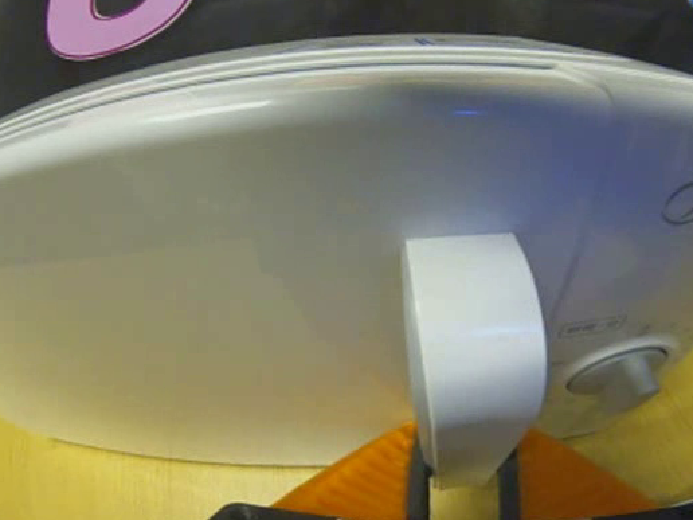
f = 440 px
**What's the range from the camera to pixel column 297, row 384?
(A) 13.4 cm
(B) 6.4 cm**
A

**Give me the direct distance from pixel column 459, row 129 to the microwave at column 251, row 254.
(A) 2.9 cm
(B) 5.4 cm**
B

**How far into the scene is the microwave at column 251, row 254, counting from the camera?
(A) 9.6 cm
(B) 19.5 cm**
A

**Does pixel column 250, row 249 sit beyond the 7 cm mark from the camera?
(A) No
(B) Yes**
B

